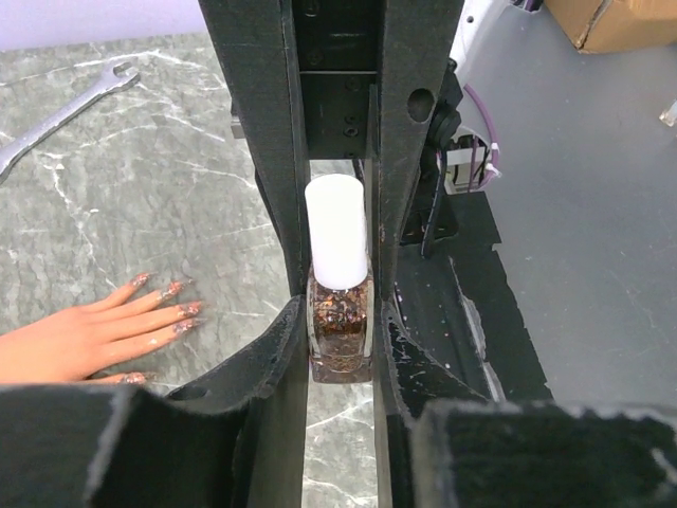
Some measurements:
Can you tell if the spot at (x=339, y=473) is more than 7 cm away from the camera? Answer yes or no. No
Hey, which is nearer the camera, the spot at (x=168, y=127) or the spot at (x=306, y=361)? Depth-wise, of the spot at (x=168, y=127) and the spot at (x=306, y=361), the nearer is the spot at (x=306, y=361).
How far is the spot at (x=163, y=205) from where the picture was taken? From the viewpoint of this photo, the spot at (x=163, y=205) is 49.4 cm away.
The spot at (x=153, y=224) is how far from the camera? The depth of the spot at (x=153, y=224) is 48.3 cm.
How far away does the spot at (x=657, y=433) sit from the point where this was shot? The scene depth at the spot at (x=657, y=433) is 3.2 cm.
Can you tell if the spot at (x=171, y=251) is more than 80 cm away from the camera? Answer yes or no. No
